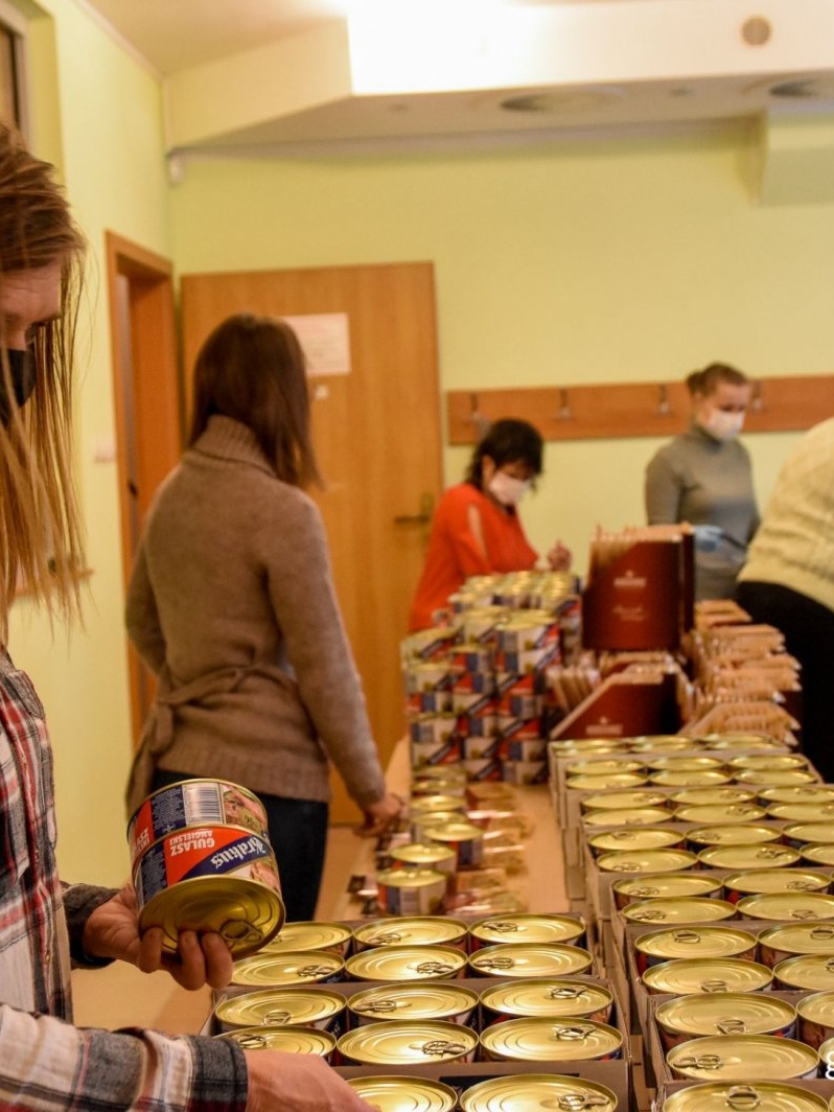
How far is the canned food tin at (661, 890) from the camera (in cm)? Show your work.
Opposite edges: (612, 895), (720, 880)
True span ≈ 11.0 cm
Span in the image = sqrt((720 - 612)^2 + (895 - 880)^2) = 109 px
Focal length ≈ 1420 px
Distance from the camera = focal length * true span / span in the image = 1420 * 11.0 / 109 = 143.3 cm
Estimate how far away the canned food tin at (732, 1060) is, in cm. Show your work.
Opposite edges: (665, 1059), (818, 1057)
True span ≈ 11.2 cm
Span in the image = sqrt((818 - 665)^2 + (1059 - 1057)^2) = 153 px
Distance from the camera = focal length * true span / span in the image = 1420 * 11.2 / 153 = 103.9 cm
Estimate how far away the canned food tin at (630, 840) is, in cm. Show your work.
Opposite edges: (588, 845), (682, 833)
True span ≈ 10.6 cm
Span in the image = sqrt((682 - 588)^2 + (845 - 833)^2) = 95 px
Distance from the camera = focal length * true span / span in the image = 1420 * 10.6 / 95 = 158.4 cm
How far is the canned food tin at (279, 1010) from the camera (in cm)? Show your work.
Opposite edges: (214, 1010), (344, 1009)
True span ≈ 10.8 cm
Span in the image = sqrt((344 - 214)^2 + (1010 - 1009)^2) = 130 px
Distance from the camera = focal length * true span / span in the image = 1420 * 10.8 / 130 = 118.0 cm
